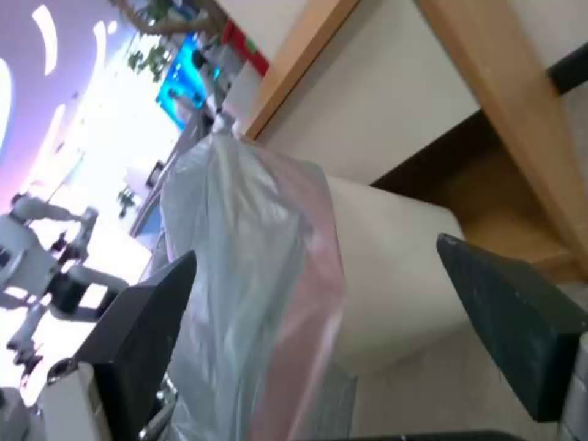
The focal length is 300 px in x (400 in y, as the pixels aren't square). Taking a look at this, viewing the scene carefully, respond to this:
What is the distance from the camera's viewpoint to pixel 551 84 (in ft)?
1.870

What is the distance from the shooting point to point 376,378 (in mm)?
633

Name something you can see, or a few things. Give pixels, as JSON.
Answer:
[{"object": "trash can", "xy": [392, 269]}]
